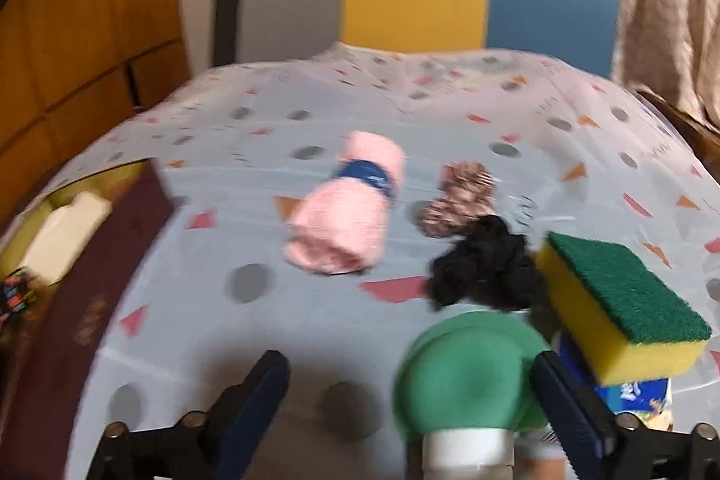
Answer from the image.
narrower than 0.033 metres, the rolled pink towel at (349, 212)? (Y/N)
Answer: N
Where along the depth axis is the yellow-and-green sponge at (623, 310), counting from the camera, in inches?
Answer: roughly 4.2 inches
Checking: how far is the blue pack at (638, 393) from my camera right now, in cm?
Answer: roughly 11.1 centimetres
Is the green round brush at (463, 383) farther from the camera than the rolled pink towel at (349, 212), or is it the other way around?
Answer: the rolled pink towel
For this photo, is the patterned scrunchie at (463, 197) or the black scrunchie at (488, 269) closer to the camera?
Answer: the black scrunchie
